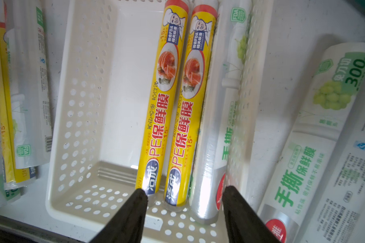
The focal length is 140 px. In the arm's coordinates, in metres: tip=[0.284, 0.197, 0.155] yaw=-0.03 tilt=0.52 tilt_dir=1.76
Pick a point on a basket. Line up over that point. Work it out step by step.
Basket: at (79, 126)
Going straight down, the gripper lands at: (190, 159)
Gap right in the image ≈ -0.174 m
Gap up in the image ≈ 0.045 m
Image right, in the arm's axes = (cos(yaw), sin(yaw)) = (cos(-0.03), sin(-0.03)) = (1.000, -0.030)
Image up, in the arm's axes = (-sin(yaw), cos(yaw)) = (0.030, 1.000)
Move = gap right × image right + gap up × image up = -0.174 × (1.000, -0.030) + 0.045 × (0.030, 1.000) = (-0.173, 0.050) m
New position = tip + move = (0.284, 0.197) + (-0.173, 0.050) = (0.111, 0.247) m
Distance to move = √((-0.173)² + 0.050²) = 0.180 m
Already lined up (within 0.02 m)? 0.180 ≥ 0.02, so no
